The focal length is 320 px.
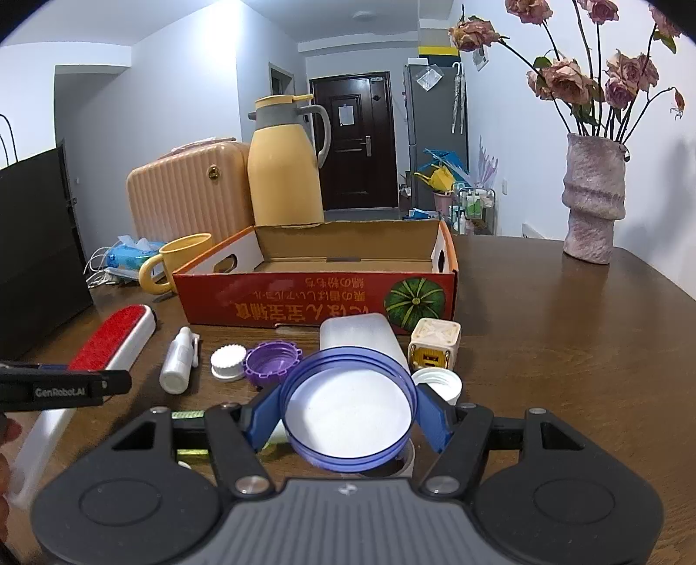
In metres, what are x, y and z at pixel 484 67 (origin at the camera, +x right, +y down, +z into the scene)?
(0.915, -1.669, 1.573)

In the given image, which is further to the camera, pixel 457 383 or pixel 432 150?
pixel 432 150

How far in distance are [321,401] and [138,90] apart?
3.839 metres

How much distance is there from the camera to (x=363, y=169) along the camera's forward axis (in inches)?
169.66

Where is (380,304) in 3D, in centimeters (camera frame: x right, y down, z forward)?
(3.0, -0.9, 31.7)

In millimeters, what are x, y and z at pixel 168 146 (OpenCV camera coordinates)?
(-1789, -1657, 2516)

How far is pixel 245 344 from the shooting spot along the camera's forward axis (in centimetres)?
33.9

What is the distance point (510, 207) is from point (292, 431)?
1837 mm

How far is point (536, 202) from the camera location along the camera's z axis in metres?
1.214

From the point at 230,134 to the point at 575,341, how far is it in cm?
297.1

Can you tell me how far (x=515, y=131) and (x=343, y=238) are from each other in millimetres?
1446

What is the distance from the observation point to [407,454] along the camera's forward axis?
0.536 ft

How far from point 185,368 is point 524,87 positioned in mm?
1674

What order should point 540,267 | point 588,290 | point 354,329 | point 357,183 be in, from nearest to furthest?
1. point 354,329
2. point 588,290
3. point 540,267
4. point 357,183

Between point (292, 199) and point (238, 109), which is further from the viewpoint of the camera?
point (238, 109)

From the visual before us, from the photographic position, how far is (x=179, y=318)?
0.408m

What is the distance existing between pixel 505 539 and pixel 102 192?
14.342 ft

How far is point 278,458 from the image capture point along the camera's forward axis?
20.5 centimetres

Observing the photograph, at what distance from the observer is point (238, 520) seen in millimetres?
45

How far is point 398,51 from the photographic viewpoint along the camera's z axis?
10.992ft

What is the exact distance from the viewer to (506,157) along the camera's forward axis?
60.42 inches

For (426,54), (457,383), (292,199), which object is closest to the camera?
(457,383)

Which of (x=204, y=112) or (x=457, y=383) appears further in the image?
(x=204, y=112)
